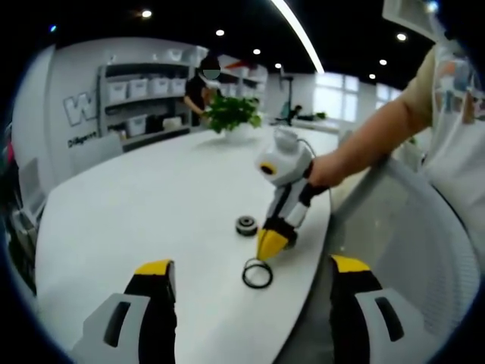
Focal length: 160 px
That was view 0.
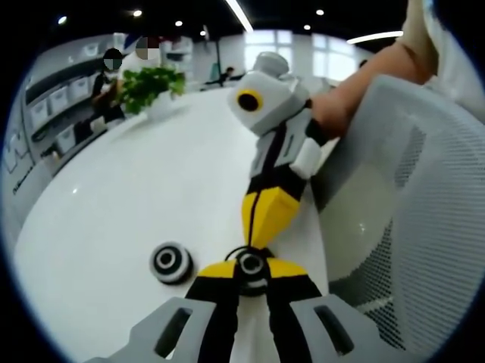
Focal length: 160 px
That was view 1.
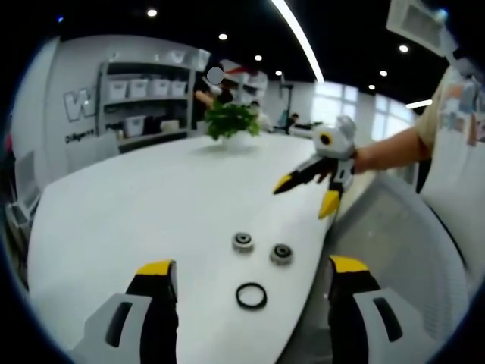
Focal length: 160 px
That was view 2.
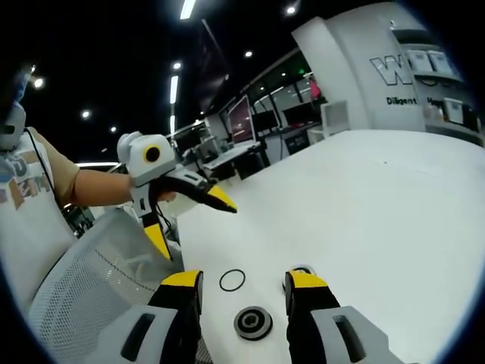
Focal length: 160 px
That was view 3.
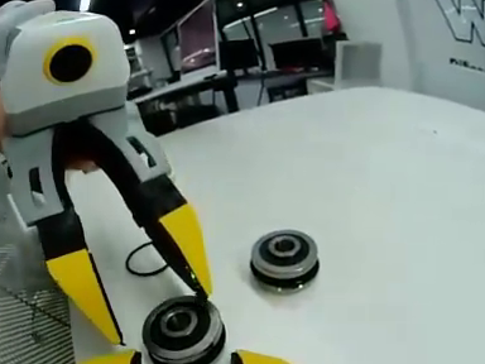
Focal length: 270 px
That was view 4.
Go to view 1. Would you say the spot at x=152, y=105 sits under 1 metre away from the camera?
Yes.
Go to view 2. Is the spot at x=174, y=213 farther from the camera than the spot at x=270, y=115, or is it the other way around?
spot at x=270, y=115
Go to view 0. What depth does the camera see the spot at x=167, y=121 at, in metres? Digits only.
2.16
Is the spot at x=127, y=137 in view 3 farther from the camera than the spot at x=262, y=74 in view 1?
Yes.
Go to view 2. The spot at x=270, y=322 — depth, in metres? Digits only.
0.16
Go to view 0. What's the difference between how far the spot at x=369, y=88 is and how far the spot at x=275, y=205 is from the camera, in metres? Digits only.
2.91
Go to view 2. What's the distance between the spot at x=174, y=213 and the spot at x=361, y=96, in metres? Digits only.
5.53
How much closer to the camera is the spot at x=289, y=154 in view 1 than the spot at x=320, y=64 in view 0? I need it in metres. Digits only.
3.16
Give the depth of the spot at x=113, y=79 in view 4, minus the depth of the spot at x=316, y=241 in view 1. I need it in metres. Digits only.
-0.02
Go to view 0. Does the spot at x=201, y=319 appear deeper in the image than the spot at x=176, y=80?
No.
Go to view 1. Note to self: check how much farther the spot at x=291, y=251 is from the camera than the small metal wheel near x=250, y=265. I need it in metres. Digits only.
0.02
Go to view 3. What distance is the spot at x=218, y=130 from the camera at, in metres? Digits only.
4.73
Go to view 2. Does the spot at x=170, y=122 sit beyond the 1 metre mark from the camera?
Yes.
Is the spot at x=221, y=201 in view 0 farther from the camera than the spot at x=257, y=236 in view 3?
Yes.
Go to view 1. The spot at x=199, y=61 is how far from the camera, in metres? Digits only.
3.55
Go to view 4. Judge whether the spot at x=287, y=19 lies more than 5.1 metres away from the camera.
No.
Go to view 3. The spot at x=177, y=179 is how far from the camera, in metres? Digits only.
0.23
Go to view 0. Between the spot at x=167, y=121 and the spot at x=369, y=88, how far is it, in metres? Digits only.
5.36
